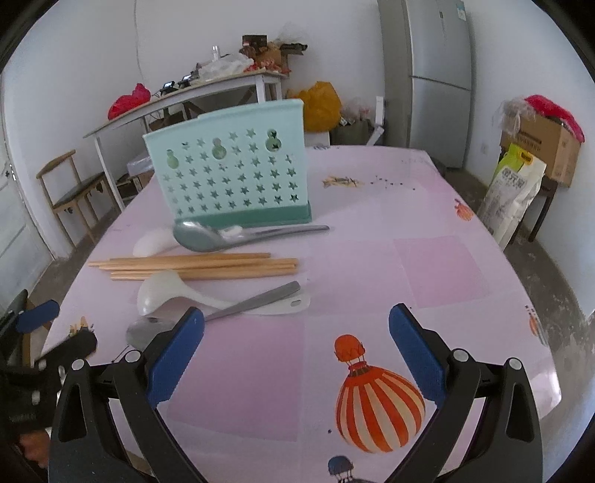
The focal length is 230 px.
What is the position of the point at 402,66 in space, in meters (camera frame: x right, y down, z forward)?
(0.816, -1.346, 1.181)

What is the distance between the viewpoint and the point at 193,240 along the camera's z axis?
0.233 metres

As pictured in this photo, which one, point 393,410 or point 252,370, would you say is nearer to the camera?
point 393,410

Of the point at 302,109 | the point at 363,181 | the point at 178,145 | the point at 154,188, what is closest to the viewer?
the point at 302,109

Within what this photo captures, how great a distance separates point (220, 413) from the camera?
4.62 inches

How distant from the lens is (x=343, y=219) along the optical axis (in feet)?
0.906

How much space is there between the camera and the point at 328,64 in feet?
5.066

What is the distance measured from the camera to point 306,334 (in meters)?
0.164

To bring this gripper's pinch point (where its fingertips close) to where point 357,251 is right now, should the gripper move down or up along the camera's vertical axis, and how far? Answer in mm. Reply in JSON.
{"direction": "up", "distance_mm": 30}

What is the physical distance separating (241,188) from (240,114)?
0.086m

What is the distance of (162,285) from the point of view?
0.180 meters

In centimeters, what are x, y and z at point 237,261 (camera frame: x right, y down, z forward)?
(-5.7, 1.6, 22.3)

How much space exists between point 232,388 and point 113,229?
36.6cm

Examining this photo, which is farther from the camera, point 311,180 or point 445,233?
point 311,180

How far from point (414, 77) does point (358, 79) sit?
0.639m

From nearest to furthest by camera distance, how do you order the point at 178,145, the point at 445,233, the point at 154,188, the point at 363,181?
the point at 178,145, the point at 445,233, the point at 363,181, the point at 154,188

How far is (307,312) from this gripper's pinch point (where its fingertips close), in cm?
5.5

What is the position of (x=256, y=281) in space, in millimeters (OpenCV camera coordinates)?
(-36, 34, 212)

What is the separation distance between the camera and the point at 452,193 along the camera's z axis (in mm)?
310

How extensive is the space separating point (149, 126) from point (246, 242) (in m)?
1.991

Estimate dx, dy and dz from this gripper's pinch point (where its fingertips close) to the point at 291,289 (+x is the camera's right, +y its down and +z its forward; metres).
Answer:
(-0.004, 0.002, 0.067)

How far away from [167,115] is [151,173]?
68.9cm

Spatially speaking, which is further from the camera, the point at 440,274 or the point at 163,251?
the point at 163,251

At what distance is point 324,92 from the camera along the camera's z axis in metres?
1.497

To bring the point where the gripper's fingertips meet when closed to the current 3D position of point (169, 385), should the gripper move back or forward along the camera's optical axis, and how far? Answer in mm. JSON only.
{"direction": "back", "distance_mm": 64}

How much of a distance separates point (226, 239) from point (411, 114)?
169.6 centimetres

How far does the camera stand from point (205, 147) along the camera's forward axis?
0.722ft
